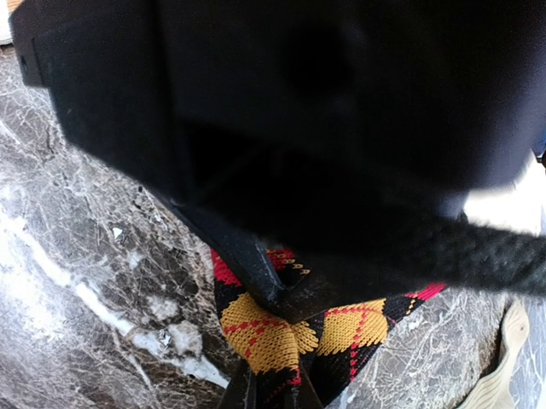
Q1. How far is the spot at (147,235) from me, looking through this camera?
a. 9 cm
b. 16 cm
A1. a

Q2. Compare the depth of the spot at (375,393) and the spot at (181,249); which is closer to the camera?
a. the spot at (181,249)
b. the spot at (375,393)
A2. a

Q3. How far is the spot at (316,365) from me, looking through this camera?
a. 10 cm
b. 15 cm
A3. a

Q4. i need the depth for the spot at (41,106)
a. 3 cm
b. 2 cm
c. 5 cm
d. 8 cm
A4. d

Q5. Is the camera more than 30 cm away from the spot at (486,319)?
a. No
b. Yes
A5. a

